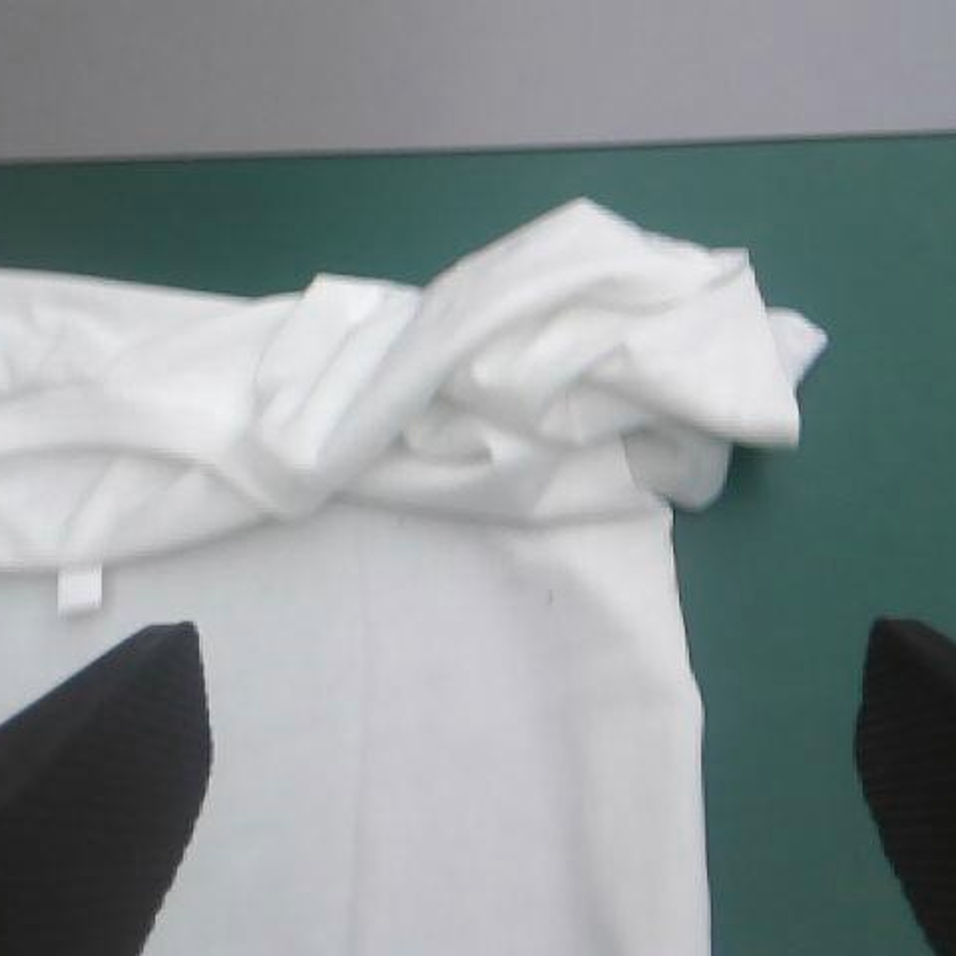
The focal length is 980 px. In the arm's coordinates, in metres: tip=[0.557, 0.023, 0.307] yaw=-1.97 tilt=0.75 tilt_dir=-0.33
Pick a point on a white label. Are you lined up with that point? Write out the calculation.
White label: at (78, 592)
Spot straight below the gripper: (558, 782)
Error right in the image ≈ -0.174 m
Error up in the image ≈ 0.063 m
Image right, in the arm's axes = (cos(yaw), sin(yaw)) = (cos(-1.97), sin(-1.97)) = (-0.389, -0.921)
Image up, in the arm's axes = (-sin(yaw), cos(yaw)) = (0.921, -0.389)
Move = error right · image right + error up · image up = -0.174 · (-0.389, -0.921) + 0.063 · (0.921, -0.389) = (0.126, 0.136) m
Target = tip + move = (0.557, 0.023) + (0.126, 0.136) = (0.683, 0.159) m
Distance to move = √(0.126² + 0.136²) = 0.185 m
Lined up (within 0.02 m)? 0.185 ≥ 0.02, so no
